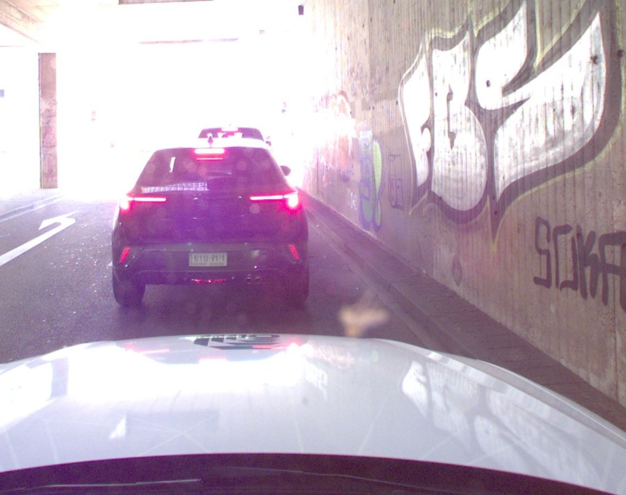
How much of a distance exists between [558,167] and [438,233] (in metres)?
2.03

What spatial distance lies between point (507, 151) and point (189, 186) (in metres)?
2.50

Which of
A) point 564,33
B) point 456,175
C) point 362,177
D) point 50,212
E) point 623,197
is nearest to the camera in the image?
point 623,197

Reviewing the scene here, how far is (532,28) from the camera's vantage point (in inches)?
139

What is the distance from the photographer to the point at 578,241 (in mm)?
3392

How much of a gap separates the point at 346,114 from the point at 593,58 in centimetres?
604

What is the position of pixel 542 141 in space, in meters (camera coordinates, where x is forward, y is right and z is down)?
(3.61, 1.46, -0.70)

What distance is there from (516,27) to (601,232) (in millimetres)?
1521

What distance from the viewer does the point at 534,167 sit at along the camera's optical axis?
3756 mm

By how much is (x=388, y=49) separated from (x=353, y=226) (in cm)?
304

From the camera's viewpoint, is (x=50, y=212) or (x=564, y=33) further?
(x=50, y=212)

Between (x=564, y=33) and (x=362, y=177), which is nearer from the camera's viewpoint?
(x=564, y=33)

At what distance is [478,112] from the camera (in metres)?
4.38

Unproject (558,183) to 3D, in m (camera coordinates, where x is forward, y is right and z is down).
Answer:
(3.52, 1.48, -0.43)

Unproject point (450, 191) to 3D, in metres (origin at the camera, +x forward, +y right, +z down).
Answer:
(5.05, 1.22, -0.54)

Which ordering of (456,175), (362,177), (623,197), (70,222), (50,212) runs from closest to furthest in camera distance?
(623,197) → (456,175) → (362,177) → (70,222) → (50,212)

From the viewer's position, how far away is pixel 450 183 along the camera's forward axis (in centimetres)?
503

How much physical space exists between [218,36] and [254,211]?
13423mm

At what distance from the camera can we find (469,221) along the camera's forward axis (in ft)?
15.6

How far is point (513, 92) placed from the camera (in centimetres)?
384

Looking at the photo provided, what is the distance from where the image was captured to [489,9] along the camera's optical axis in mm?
4025

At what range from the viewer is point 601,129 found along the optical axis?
9.93 ft

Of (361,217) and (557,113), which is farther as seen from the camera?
(361,217)
